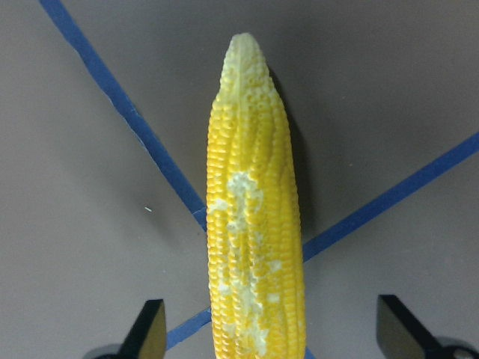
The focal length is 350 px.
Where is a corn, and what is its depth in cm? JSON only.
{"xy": [255, 257], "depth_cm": 16.4}
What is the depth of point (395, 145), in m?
0.203
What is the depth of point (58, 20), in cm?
19.3
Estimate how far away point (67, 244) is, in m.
0.214
